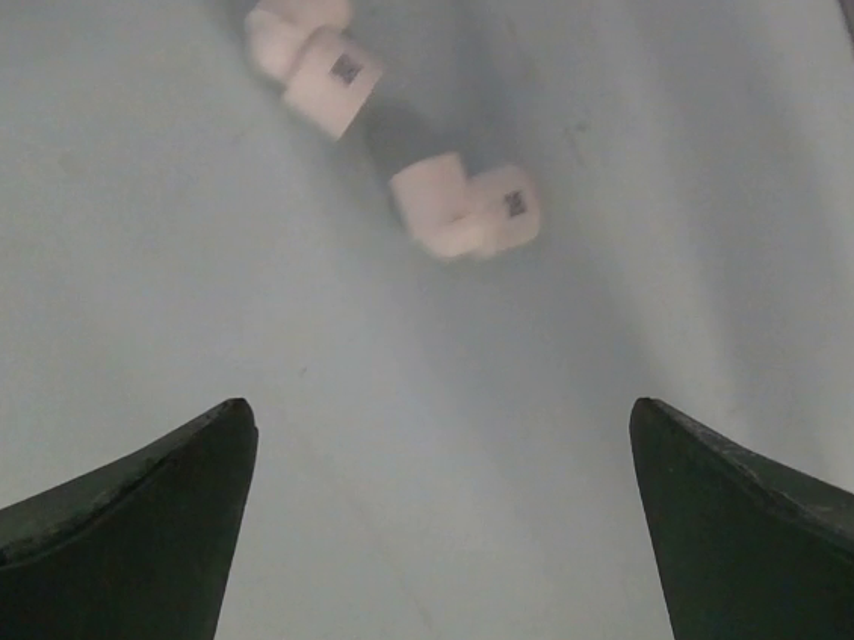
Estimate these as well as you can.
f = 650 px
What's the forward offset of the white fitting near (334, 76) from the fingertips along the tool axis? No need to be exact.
The white fitting near (334, 76): 7 inches.
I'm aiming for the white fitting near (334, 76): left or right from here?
Left, no doubt.
